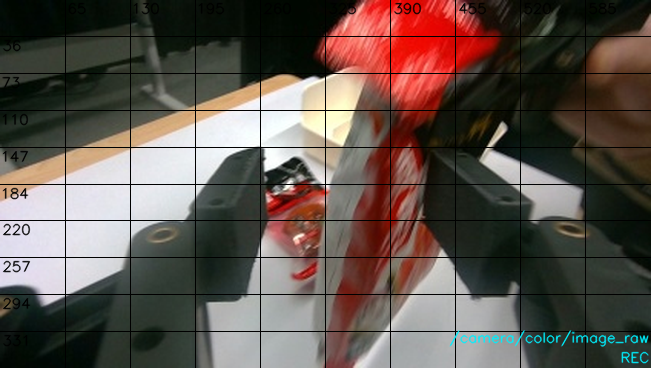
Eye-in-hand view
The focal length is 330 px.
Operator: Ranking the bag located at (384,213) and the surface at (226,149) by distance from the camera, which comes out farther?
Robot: The surface at (226,149).
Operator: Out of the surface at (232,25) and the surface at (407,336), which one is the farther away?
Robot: The surface at (232,25).
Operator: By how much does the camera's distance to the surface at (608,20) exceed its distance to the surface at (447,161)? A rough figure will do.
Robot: 63mm.
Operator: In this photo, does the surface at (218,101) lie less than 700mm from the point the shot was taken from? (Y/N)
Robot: Y.
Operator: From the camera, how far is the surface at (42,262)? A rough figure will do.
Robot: 301mm.
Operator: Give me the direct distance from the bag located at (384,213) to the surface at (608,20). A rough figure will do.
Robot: 145mm.
